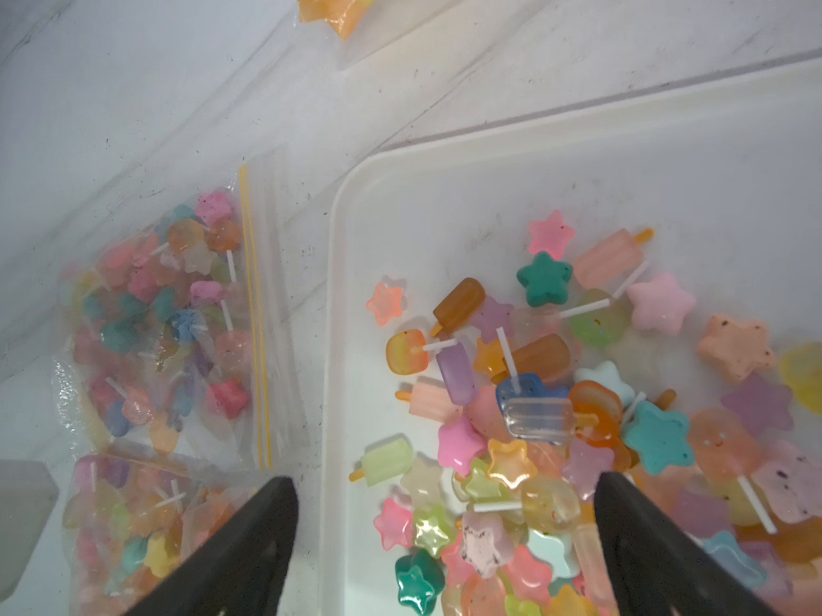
the white plastic tray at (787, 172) above/below tool axis (wrist cam) (centimeters): up: 6.5
the white plastic tray L-R distance from jaws (centimeters): right: 13.7
axial distance tip to the ziploc bag at (171, 377) (centimeters): 12.2
the yellow zip strip at (263, 403) lateral offset from jaws (centimeters): left: 11.1
the yellow zip strip at (263, 403) camera depth (centimeters): 21.9
the ziploc bag at (171, 377) offset from gripper (L/R) (centimeters): left: 17.9
